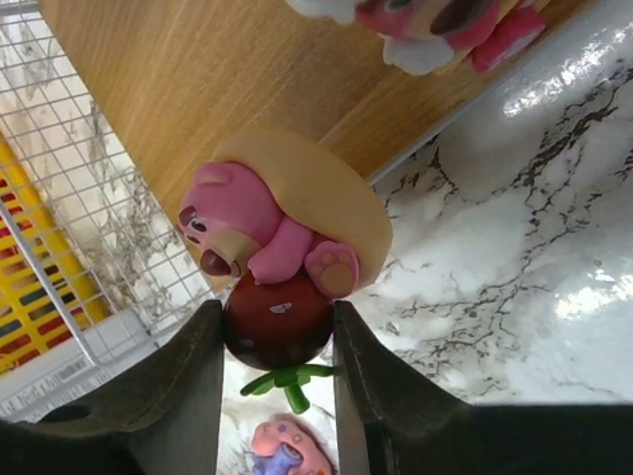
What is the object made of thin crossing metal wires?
A wire basket or rack
Report the depth difference of pixel column 16, row 353 with respect to the pink bear figurine at column 272, row 230. Report lengths in m.
Approximately 0.272 meters
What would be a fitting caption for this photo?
A black gripper holds a pink bear figurine with a dark red ball above a marbled surface.
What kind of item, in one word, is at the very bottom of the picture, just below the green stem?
Figurine
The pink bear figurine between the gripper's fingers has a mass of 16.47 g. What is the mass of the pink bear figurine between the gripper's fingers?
Its mass is 16.47 g.
